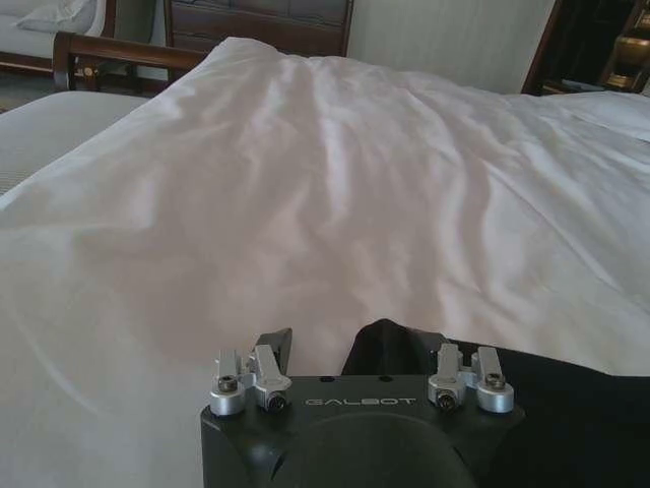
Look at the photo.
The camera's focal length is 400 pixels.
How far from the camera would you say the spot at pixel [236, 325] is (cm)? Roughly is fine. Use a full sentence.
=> The spot at pixel [236, 325] has a depth from the camera of 22cm.
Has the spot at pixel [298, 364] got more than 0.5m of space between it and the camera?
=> Nope
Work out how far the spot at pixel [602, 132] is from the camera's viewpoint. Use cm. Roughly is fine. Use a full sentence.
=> The spot at pixel [602, 132] appears at a camera distance of 100cm.
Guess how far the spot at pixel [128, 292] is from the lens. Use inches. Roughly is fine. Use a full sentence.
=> The distance between the lens and the spot at pixel [128, 292] is 8in.
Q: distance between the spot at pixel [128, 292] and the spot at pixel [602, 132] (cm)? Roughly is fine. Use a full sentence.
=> Going straight from the spot at pixel [128, 292] to the spot at pixel [602, 132] covers 117cm.
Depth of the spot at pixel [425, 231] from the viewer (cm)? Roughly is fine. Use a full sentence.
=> In camera coordinates, the spot at pixel [425, 231] has a depth of 38cm.
